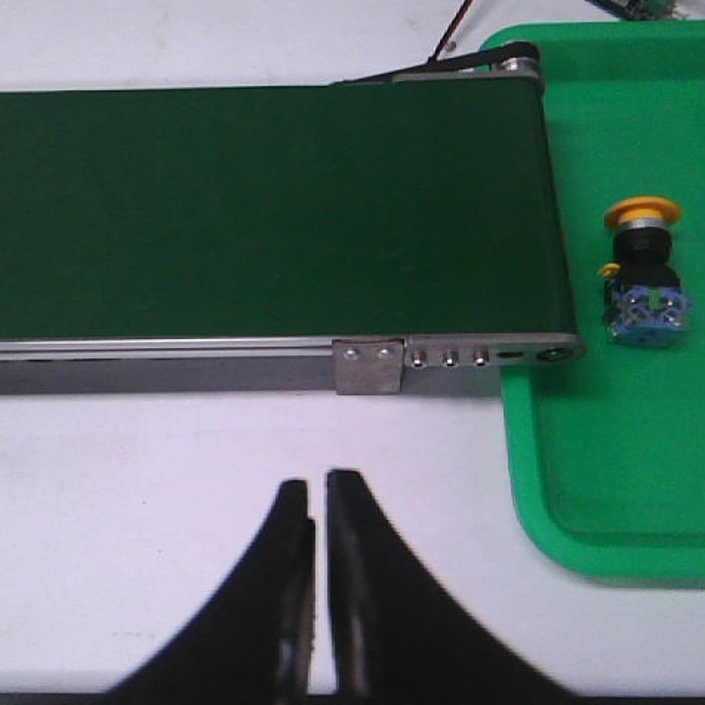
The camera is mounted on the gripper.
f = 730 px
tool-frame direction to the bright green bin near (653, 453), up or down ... down
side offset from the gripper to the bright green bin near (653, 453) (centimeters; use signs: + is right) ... 16.3
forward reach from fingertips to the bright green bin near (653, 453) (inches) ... 8.8
